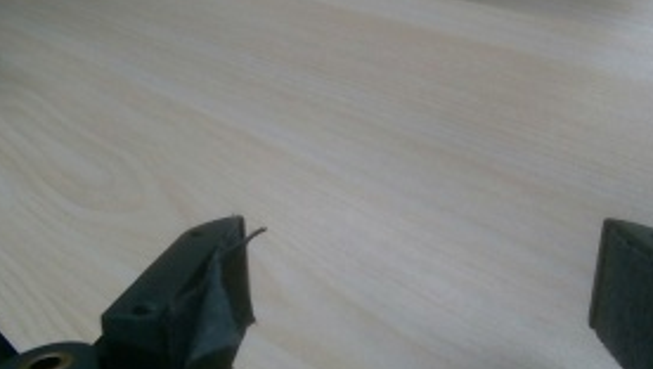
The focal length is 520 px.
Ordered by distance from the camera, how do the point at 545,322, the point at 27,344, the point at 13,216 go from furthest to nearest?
the point at 13,216
the point at 27,344
the point at 545,322

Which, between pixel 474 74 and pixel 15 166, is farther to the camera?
pixel 15 166

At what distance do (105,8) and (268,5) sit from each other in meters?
0.106

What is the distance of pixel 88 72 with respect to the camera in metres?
0.273

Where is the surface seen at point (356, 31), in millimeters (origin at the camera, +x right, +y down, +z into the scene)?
(14, -69, 235)

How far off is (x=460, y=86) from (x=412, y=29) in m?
0.043

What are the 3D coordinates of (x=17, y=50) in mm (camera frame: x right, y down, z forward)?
(-171, -74, 305)

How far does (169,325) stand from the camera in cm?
6.8

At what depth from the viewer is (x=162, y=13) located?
28.8cm

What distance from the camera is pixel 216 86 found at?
0.783 feet

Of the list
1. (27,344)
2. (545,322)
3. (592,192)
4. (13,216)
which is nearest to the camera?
(545,322)

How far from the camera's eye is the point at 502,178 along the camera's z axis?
6.65 inches

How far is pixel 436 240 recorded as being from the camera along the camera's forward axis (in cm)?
16.2

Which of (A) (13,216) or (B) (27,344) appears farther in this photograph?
(A) (13,216)

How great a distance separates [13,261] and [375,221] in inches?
5.64

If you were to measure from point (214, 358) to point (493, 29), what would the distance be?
18.4 centimetres

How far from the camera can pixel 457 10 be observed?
226 millimetres

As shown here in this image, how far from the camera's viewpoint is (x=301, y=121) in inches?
8.29

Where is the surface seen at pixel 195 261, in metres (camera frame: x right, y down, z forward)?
(-0.020, 0.012, 0.082)

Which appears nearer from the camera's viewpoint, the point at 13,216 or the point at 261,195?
the point at 261,195

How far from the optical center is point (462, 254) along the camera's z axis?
0.514 ft

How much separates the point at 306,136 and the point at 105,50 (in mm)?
140

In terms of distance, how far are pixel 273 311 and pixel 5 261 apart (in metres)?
0.118
